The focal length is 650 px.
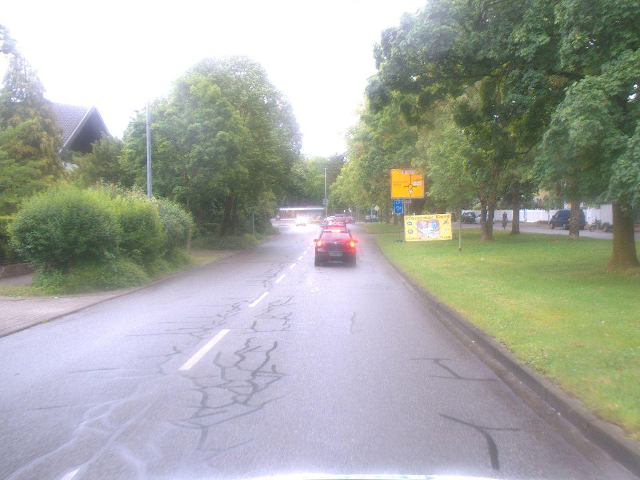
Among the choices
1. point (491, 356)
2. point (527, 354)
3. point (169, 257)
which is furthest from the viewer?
point (169, 257)

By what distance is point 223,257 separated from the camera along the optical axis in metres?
35.0

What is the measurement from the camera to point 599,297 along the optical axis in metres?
11.9

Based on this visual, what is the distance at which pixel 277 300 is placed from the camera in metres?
13.9

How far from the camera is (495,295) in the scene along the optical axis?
12.9 m

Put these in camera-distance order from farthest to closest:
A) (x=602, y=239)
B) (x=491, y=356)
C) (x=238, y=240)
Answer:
(x=238, y=240) > (x=602, y=239) > (x=491, y=356)

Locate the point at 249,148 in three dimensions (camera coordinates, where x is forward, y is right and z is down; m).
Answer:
(39.40, -4.29, -5.27)

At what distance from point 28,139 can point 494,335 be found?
34992mm

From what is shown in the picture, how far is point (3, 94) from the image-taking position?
3659 cm

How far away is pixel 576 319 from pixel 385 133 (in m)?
46.3

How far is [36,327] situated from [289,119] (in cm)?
3186

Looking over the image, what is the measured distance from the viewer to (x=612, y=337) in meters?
8.05

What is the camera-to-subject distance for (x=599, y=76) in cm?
1432

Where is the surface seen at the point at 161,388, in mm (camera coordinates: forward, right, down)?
(6422, -1555, 1388)

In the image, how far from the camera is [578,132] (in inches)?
529

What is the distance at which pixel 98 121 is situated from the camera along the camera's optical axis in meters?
62.5

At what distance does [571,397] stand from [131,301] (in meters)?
11.4

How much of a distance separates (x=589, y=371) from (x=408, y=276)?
14339 mm

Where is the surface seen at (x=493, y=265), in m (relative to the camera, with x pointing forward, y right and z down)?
(21.14, 5.76, 0.81)

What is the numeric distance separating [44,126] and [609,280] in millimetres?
32006

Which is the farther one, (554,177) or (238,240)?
(238,240)

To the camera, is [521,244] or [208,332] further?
[521,244]

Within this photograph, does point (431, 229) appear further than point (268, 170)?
Yes
